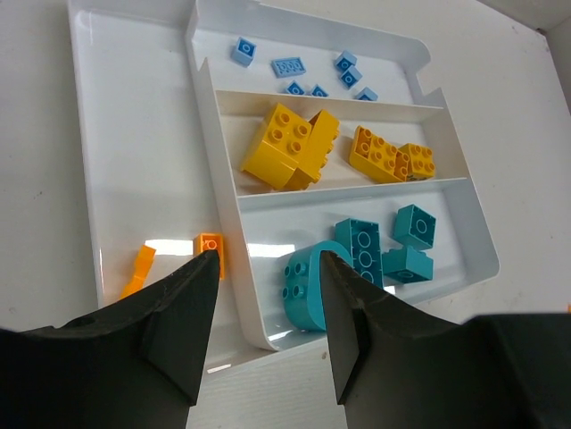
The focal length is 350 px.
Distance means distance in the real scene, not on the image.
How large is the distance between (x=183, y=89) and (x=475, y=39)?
47.0 centimetres

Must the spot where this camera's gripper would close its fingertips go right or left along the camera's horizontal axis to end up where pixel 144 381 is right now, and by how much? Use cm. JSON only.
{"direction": "left", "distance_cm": 2.4}

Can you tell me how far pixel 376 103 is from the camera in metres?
0.323

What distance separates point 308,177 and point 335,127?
5.5 centimetres

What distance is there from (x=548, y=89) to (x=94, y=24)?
0.688m

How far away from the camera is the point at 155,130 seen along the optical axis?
0.819ft

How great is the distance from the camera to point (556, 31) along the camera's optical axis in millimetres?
675

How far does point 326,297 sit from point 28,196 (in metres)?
0.190

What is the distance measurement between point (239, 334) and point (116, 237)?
104 mm

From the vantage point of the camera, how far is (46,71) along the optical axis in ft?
0.746

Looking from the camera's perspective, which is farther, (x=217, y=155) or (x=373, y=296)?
(x=217, y=155)

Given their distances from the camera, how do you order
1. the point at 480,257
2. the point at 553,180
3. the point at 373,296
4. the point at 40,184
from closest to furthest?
the point at 373,296, the point at 40,184, the point at 480,257, the point at 553,180

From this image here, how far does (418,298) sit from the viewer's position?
328 millimetres

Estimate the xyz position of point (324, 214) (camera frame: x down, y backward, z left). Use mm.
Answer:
(-4, -298, -31)

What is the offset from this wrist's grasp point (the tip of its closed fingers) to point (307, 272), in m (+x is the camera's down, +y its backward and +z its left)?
(0.020, -0.091, -0.019)

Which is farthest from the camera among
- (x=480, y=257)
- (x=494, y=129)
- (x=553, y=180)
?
(x=553, y=180)

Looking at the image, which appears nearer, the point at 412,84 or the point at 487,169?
the point at 412,84

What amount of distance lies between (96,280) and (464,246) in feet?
1.129

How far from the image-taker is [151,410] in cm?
7.6

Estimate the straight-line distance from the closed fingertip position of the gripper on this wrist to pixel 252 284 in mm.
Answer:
73

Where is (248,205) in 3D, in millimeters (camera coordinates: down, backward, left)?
(-10, -252, 28)

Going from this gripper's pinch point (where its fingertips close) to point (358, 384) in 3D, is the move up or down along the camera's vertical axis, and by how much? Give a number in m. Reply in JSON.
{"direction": "down", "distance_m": 0.021}

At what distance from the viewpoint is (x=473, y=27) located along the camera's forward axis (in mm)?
524

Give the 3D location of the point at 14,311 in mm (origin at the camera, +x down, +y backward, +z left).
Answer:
(50, -189, 149)

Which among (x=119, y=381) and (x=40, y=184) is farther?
(x=40, y=184)

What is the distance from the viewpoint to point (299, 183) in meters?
0.270

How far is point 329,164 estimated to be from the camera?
0.315 metres
